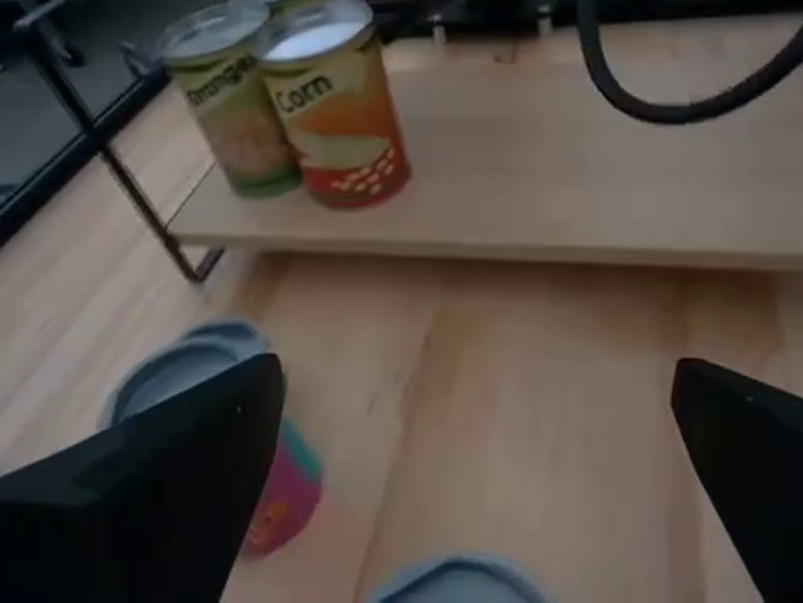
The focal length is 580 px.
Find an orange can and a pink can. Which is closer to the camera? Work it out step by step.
Orange can: at (318, 50), depth ≈ 28.3 cm
Pink can: at (295, 485), depth ≈ 25.2 cm
Comparison: 25.2 < 28.3
Closer: pink can
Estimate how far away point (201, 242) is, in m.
0.36
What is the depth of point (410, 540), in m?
0.25
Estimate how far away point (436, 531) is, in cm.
25.4
